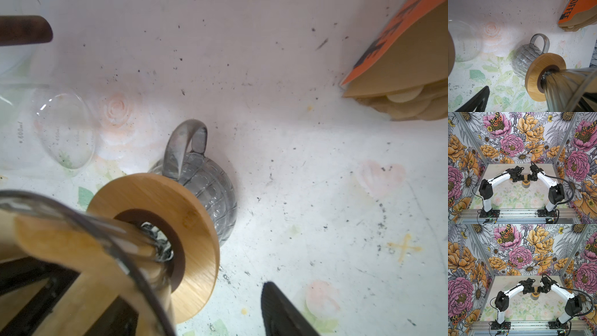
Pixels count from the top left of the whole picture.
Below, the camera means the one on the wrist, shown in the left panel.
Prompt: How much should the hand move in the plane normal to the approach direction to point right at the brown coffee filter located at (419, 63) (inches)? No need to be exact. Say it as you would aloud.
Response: six inches to the right, four inches up

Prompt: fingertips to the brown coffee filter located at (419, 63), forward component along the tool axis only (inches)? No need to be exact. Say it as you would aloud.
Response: three inches

